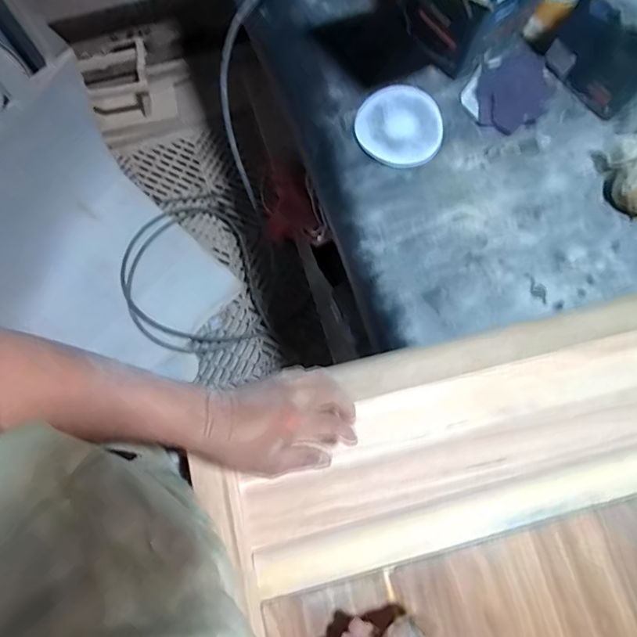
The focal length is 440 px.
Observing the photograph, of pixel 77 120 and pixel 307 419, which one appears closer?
pixel 307 419

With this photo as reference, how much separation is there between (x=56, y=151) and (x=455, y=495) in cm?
116.2

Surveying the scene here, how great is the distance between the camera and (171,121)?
137.8cm

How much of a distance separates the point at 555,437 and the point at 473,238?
24.6 centimetres

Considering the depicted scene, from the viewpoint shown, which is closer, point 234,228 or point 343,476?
point 343,476

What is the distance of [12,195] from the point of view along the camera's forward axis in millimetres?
1066

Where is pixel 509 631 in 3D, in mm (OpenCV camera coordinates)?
(171, 280, 395)

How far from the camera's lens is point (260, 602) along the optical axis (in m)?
0.400

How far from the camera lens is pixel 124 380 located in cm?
31.5

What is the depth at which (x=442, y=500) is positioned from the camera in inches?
17.22

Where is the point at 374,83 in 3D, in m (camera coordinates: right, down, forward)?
(0.077, -0.325, 0.610)

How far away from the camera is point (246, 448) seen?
13.62 inches

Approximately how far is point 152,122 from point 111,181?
28.4 cm

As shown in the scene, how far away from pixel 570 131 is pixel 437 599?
58.9 centimetres

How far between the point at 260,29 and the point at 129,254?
73.5cm

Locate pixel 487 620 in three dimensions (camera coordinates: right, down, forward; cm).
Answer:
(15.2, 27.3, 39.8)

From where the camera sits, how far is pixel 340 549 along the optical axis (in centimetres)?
42.3

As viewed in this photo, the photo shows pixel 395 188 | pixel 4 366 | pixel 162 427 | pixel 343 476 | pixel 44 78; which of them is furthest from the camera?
pixel 44 78

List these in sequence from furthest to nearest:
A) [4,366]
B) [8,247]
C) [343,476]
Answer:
[8,247]
[343,476]
[4,366]

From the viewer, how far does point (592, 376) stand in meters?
0.477

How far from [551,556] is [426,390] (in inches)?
7.36

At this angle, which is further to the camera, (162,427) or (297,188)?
(297,188)

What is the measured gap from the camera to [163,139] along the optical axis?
1374mm
